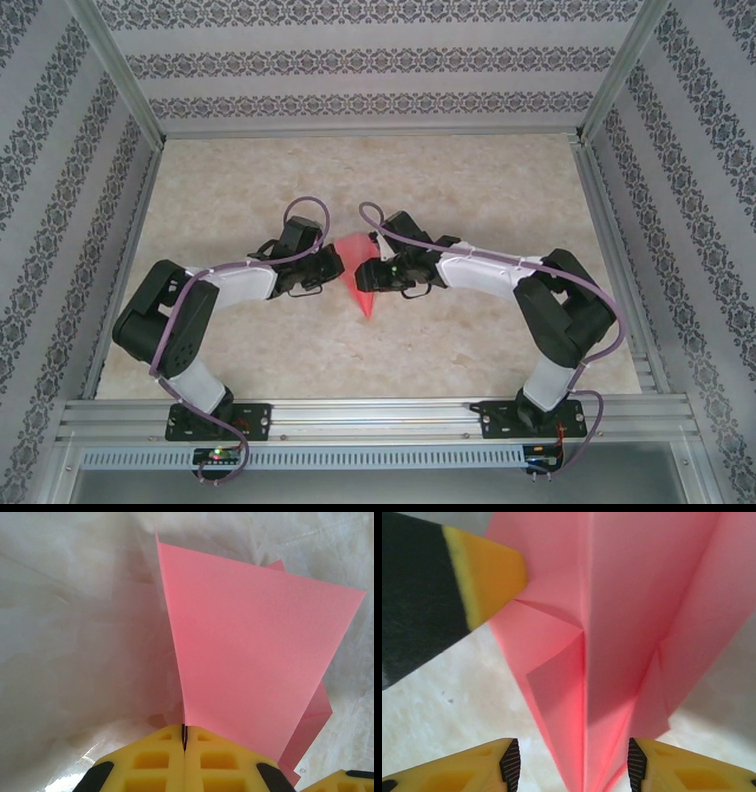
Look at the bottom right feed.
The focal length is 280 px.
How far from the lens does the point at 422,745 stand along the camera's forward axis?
0.737 feet

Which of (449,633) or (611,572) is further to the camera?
(611,572)

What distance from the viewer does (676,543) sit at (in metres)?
0.109

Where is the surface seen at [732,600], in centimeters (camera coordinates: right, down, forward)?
(6.3, -2.0, 10.5)

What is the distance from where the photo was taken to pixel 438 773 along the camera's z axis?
0.071m

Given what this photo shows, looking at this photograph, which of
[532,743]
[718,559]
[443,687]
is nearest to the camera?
[718,559]

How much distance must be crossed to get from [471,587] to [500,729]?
0.361 feet

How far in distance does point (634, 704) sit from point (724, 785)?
0.222 ft

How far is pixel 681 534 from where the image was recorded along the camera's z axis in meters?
0.108

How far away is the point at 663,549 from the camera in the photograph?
110 mm

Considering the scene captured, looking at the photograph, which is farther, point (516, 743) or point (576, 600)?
point (576, 600)

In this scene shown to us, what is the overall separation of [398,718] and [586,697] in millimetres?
196

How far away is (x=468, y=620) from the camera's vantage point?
9.7 centimetres

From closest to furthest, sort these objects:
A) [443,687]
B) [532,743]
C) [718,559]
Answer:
[718,559] → [532,743] → [443,687]

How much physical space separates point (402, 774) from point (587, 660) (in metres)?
0.081

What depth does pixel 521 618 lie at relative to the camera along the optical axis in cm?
12.7

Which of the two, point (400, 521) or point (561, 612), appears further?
point (561, 612)

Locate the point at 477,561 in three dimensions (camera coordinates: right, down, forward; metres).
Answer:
(-0.032, -0.031, 0.095)

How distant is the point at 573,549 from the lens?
4.64 inches

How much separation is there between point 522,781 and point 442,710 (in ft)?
0.273

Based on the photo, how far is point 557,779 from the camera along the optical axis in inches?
6.21

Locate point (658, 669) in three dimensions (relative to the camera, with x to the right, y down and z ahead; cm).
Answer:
(4.0, 0.8, 12.2)
